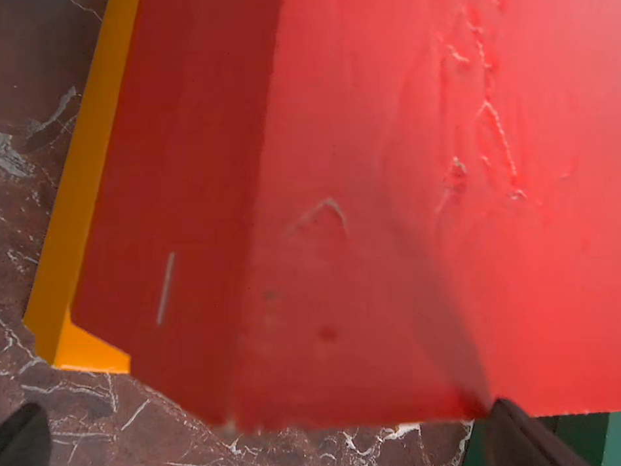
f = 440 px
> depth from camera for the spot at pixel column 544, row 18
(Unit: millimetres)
151 millimetres
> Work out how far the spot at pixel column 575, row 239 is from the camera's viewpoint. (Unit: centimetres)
15.4 centimetres
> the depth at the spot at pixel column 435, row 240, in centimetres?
10.3 centimetres
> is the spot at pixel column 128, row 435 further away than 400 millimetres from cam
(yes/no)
No
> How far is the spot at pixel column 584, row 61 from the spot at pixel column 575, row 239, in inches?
2.7 inches
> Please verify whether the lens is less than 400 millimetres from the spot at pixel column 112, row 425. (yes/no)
Yes
